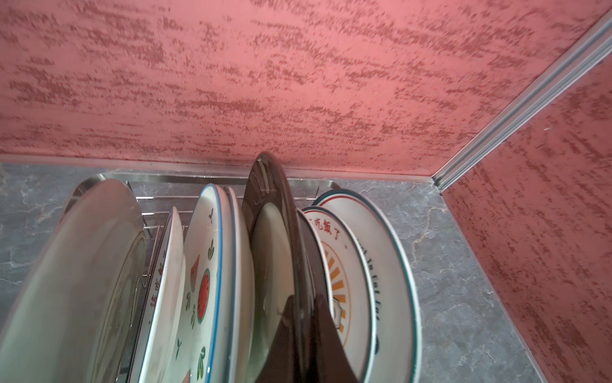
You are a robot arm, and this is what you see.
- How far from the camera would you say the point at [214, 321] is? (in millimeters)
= 108
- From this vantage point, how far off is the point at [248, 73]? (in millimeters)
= 296
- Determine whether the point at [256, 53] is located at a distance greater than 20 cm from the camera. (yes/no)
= Yes
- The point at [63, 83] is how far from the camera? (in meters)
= 0.276
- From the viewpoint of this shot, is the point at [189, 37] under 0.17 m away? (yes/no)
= No
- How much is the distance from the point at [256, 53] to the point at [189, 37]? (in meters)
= 0.077
